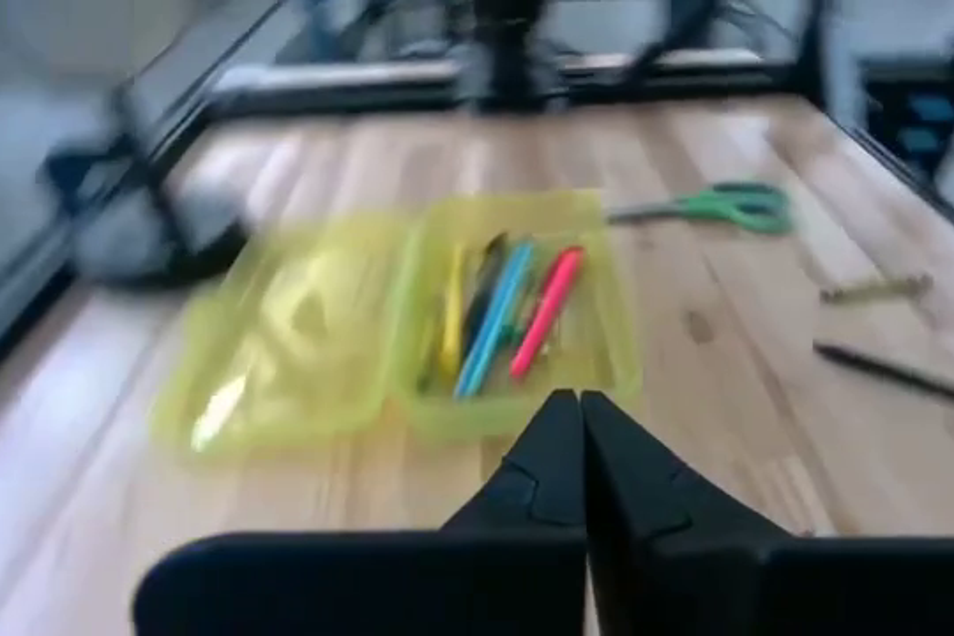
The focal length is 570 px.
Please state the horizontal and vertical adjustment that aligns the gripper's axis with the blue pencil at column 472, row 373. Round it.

To center the blue pencil at column 472, row 373 on the tool axis, the gripper moves 5 centimetres to the left and 10 centimetres down.

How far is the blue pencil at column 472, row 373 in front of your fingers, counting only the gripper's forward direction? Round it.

23 centimetres more.

